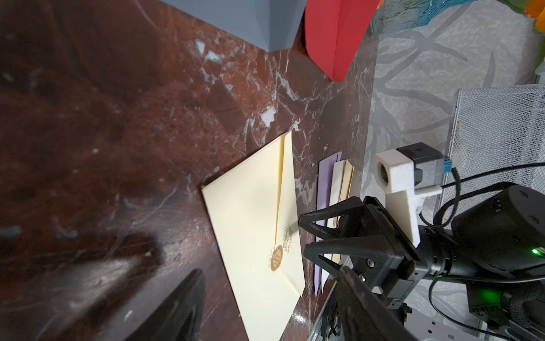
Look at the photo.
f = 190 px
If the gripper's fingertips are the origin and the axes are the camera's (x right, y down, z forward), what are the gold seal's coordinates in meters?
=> (0.006, 0.034, 0.106)
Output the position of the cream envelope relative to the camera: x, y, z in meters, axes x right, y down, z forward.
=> (-0.016, 0.021, 0.153)
